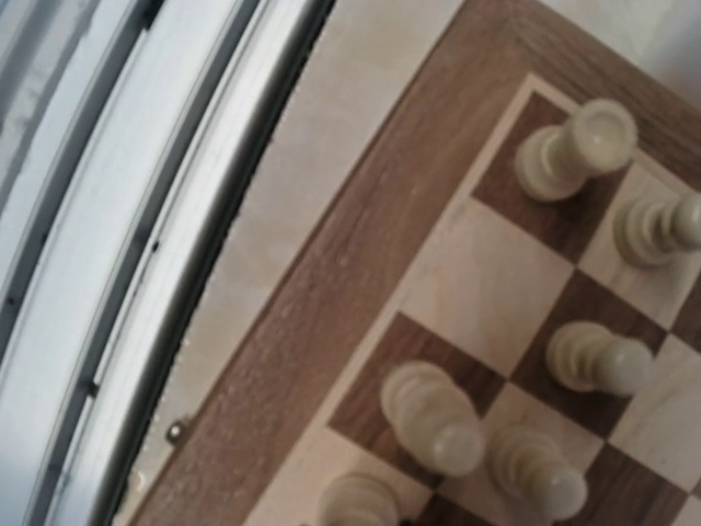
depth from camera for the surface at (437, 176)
12.5 cm
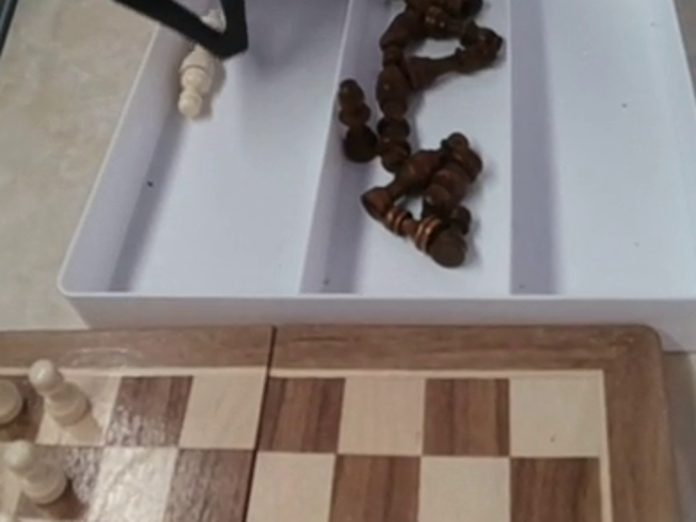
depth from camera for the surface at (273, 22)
51.3 cm
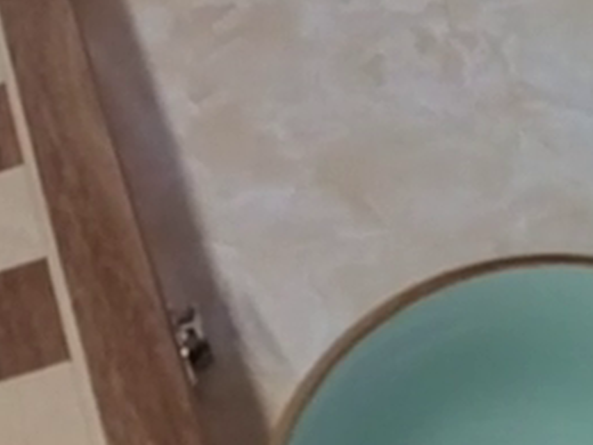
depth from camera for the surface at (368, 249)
31.8 cm
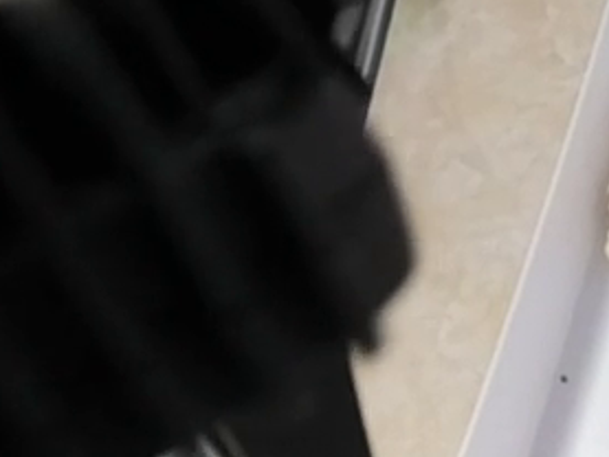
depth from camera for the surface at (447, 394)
39.7 cm
